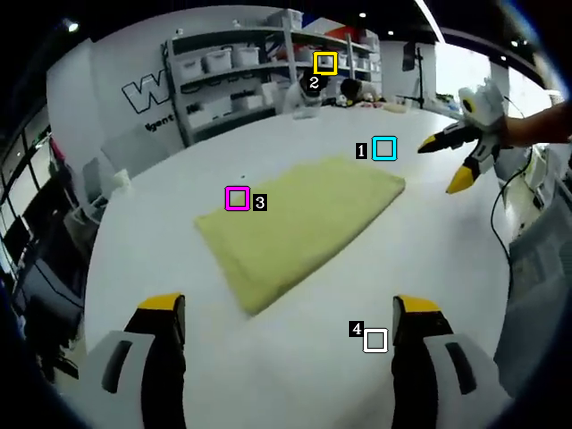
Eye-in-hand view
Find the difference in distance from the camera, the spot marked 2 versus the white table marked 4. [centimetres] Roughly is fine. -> 220 cm behind.
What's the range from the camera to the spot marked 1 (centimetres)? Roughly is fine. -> It's roughly 50 cm from the lens.
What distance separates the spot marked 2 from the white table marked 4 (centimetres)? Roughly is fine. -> 342 cm
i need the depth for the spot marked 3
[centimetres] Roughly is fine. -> I'd estimate 37 cm.
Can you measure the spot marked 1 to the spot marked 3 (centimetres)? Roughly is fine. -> Around 45 cm.
